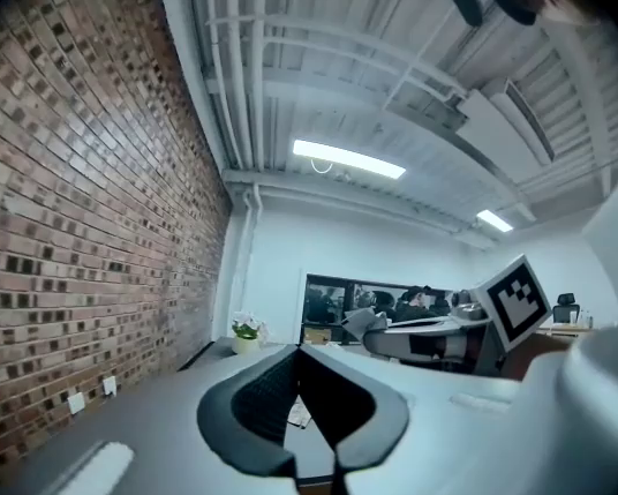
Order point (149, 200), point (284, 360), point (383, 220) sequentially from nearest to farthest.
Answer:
1. point (284, 360)
2. point (149, 200)
3. point (383, 220)

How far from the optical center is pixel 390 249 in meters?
3.06

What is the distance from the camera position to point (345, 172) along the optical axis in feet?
8.66

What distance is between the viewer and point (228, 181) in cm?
213.3

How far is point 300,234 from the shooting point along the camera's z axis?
2.81 metres

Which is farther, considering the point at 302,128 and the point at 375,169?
the point at 302,128

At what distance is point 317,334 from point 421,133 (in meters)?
3.03

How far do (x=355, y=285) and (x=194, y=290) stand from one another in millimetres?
2488

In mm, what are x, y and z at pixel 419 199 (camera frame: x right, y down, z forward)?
(2043, -922, 2951)

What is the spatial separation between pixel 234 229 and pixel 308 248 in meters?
1.24

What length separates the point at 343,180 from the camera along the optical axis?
9.328 ft

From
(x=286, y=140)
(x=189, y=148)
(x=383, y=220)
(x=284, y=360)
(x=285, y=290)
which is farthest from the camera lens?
(x=383, y=220)

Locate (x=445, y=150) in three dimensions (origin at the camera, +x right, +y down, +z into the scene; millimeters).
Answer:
(1537, -1110, 1586)

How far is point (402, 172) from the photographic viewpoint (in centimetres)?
169.7

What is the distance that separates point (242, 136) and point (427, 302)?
160.54 inches

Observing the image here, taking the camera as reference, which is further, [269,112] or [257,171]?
[257,171]

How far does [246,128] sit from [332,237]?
78.69 inches

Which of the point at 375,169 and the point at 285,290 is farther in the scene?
the point at 285,290

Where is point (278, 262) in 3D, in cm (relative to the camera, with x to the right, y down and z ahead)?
(-46.7, 22.7, 262.6)

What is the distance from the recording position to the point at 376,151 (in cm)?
214.7

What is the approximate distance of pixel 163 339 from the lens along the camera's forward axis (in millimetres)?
1037

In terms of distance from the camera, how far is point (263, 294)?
2.45m

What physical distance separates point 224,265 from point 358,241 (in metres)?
2.24
